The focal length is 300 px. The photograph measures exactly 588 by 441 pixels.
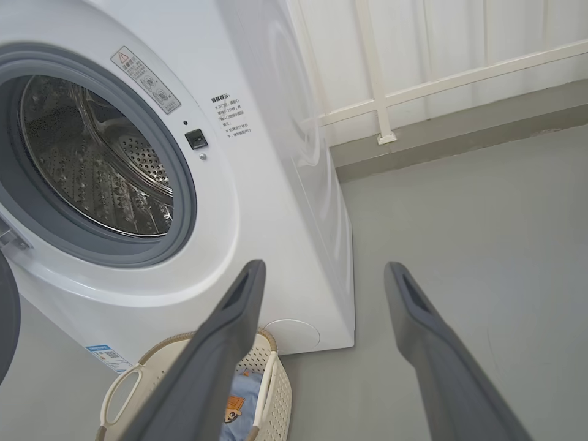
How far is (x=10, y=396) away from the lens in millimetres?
791

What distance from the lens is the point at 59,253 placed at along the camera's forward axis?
51.0cm

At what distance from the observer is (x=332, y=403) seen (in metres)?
0.497

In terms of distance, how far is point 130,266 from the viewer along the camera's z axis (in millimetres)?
508

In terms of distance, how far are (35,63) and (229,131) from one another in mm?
227

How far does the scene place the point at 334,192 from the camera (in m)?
0.670

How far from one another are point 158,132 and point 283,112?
0.154 metres

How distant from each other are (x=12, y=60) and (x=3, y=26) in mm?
36

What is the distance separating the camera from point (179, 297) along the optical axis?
52.6 cm

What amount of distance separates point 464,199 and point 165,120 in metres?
0.788

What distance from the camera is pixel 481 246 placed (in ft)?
2.160

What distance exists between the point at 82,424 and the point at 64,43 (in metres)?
0.727

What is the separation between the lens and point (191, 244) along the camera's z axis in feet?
1.546

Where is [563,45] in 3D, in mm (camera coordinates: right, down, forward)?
(848, -556, 858)

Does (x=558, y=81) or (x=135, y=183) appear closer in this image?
(x=135, y=183)

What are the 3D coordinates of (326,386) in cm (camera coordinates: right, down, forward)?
(5.7, 29.3, 52.5)

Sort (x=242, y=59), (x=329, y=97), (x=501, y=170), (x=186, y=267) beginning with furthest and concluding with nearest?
(x=329, y=97), (x=501, y=170), (x=186, y=267), (x=242, y=59)

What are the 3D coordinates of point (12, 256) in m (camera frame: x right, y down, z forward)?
(-0.465, 0.059, 0.508)

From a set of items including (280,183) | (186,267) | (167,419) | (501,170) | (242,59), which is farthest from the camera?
(501,170)

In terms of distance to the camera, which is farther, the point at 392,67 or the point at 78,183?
the point at 392,67

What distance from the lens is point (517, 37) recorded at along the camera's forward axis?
2.865 ft

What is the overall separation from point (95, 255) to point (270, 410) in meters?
0.363

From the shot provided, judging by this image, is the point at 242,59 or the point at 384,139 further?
the point at 384,139
